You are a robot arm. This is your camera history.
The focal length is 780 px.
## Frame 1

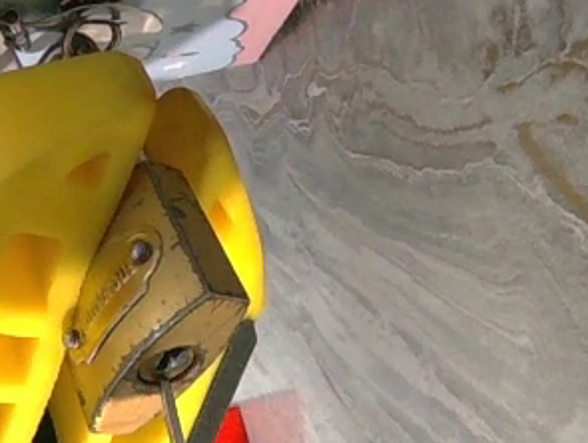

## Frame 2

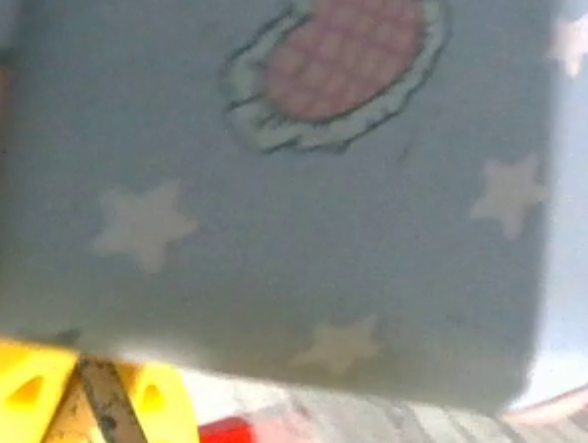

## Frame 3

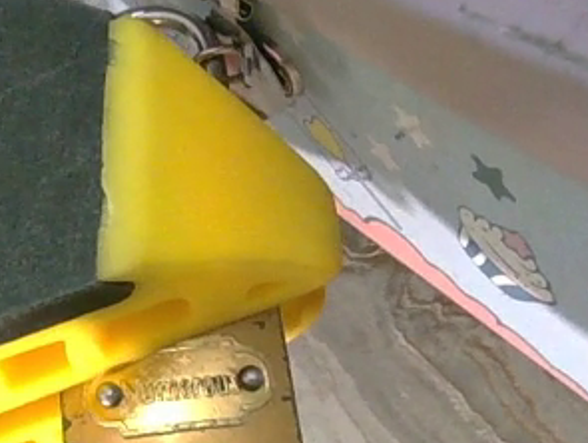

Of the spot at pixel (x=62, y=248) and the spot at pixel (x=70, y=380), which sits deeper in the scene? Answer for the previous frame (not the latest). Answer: the spot at pixel (x=70, y=380)
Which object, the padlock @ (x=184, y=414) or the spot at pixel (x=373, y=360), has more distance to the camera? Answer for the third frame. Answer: the spot at pixel (x=373, y=360)
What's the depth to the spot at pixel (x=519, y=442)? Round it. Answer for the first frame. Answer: 13 cm
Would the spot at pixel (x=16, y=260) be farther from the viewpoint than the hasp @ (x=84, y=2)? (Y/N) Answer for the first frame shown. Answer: N
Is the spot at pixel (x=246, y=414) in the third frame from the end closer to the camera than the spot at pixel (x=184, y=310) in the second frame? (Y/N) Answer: N
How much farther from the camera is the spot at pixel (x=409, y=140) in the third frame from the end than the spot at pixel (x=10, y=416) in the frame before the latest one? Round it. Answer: 3 cm
